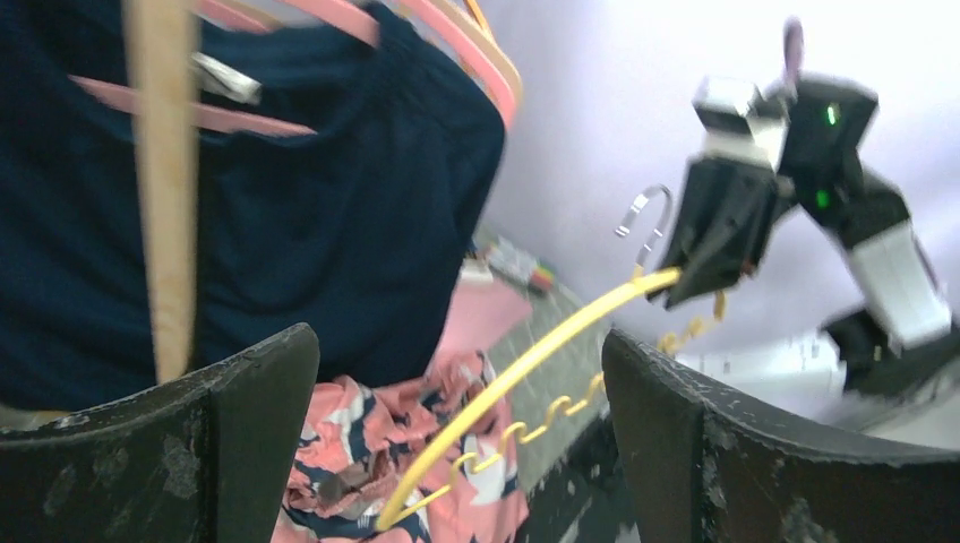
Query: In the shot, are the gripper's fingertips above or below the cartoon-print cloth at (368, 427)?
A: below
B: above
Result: B: above
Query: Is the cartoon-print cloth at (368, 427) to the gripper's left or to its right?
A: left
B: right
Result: A: left
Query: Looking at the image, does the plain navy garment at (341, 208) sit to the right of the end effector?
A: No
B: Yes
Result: A: No
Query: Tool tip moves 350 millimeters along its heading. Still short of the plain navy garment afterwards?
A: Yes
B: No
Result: B: No
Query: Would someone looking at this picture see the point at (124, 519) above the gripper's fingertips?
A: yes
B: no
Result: B: no
